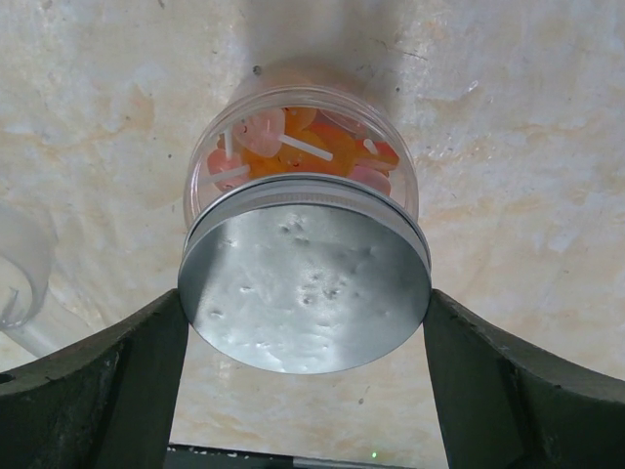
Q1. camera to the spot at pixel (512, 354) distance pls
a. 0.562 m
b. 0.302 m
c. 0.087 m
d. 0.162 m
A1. c. 0.087 m

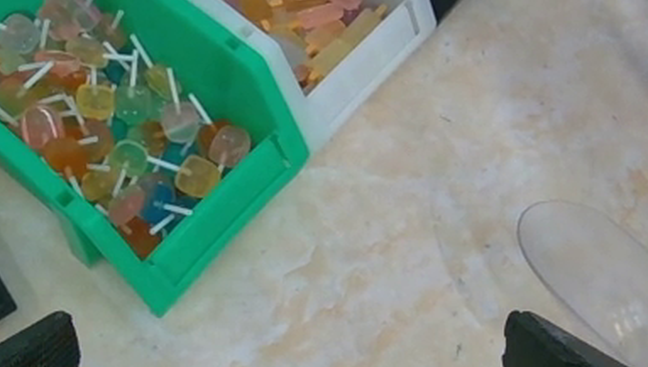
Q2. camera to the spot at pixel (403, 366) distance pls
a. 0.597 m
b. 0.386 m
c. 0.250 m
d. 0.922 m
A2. b. 0.386 m

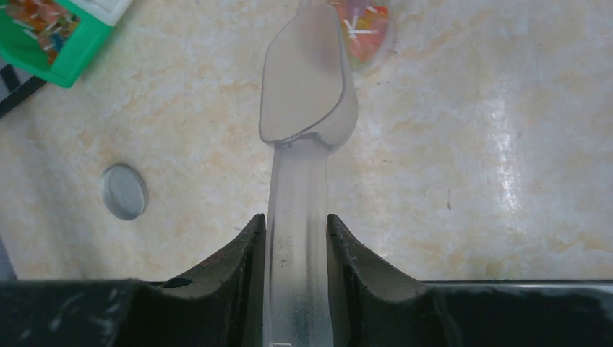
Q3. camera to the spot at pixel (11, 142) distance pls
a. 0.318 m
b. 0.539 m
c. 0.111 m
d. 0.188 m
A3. b. 0.539 m

